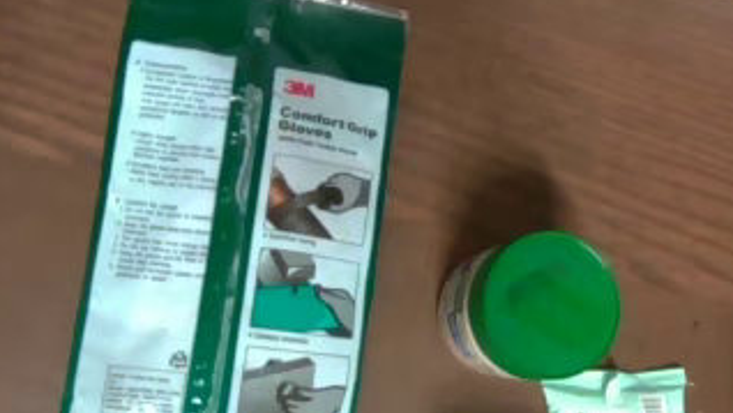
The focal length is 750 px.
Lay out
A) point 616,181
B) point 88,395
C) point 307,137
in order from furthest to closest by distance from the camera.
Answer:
point 616,181 → point 307,137 → point 88,395

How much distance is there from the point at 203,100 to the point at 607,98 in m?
0.227

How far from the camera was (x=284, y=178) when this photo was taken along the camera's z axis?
38.2 cm

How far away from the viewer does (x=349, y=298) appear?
378 mm

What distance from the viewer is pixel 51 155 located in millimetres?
384

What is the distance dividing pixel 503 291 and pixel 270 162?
137 mm

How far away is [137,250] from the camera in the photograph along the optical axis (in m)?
0.372

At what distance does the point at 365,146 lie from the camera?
0.396 m

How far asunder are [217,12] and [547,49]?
18.4 centimetres

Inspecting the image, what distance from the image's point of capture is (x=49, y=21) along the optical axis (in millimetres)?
396

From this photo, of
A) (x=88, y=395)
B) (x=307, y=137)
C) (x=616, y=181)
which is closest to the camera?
(x=88, y=395)

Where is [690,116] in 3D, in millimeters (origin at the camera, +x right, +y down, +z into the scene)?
(198, -55, 441)

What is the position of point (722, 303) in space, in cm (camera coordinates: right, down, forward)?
(21.2, 5.7, 42.2)

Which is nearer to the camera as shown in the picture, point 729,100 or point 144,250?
point 144,250

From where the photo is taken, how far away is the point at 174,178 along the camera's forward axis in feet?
1.242

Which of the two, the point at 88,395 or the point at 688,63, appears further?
the point at 688,63

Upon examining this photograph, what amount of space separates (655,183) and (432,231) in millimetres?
141

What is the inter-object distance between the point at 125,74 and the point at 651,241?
29.7 centimetres

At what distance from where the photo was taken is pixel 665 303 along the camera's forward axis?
0.417 m

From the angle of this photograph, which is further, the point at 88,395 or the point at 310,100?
the point at 310,100

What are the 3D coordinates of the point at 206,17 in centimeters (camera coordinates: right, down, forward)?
(-7.9, -9.5, 39.8)

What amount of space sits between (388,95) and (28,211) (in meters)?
0.185

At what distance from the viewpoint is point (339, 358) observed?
0.371 metres
